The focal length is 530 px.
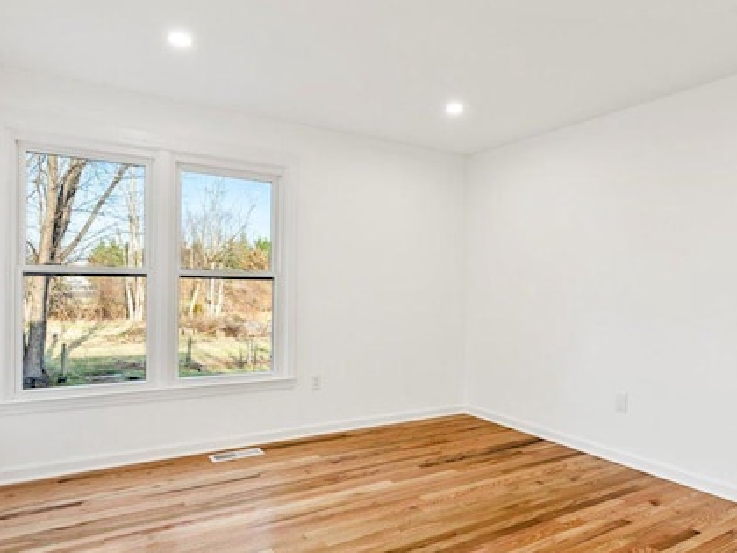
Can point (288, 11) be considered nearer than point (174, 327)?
Yes

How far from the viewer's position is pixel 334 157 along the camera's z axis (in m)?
4.39

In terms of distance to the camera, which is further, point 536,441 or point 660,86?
point 536,441

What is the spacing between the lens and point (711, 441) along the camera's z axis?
10.1 ft

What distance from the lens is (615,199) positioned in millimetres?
3717

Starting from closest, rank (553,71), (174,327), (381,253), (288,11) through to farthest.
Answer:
(288,11)
(553,71)
(174,327)
(381,253)

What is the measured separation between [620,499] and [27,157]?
13.6 feet

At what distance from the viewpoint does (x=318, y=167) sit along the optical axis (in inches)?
170

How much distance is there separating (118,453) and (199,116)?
237cm

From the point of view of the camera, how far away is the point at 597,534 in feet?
8.26

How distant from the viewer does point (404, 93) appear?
11.6 feet

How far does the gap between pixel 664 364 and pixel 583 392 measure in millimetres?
691

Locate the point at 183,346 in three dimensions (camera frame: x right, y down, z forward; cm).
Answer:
(-132, 51, 387)

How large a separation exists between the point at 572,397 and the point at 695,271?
1325 millimetres

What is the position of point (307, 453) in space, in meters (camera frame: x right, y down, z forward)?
(-0.43, 1.27, 3.77)

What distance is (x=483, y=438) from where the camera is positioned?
13.7 ft

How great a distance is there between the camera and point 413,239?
4791 mm

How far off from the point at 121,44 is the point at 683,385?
386 centimetres

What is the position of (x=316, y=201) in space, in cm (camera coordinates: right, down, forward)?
(-41, -61, 431)

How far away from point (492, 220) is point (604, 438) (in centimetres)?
208

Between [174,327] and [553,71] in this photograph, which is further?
[174,327]

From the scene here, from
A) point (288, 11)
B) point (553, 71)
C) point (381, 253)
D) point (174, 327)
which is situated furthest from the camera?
point (381, 253)

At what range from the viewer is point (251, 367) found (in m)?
4.15
